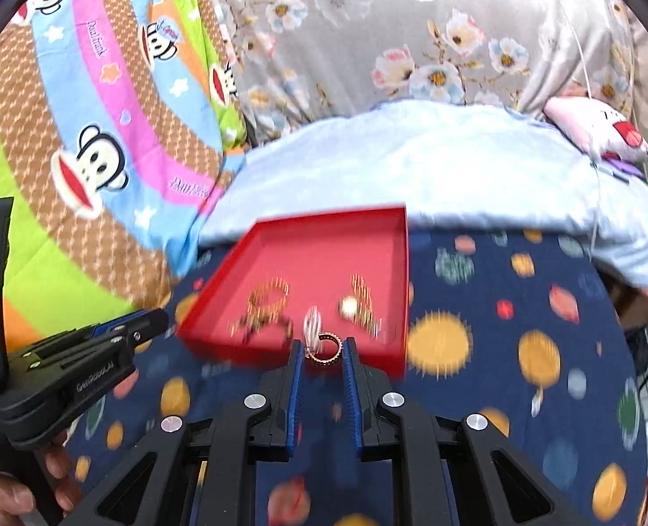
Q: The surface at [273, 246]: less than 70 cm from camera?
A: Yes
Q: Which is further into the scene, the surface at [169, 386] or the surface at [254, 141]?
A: surface at [254, 141]
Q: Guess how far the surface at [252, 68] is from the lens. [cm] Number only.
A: 91.6
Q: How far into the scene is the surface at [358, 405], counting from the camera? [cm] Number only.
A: 7.3
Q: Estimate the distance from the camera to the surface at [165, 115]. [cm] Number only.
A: 61.7
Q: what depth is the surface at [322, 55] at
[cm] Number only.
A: 85.0
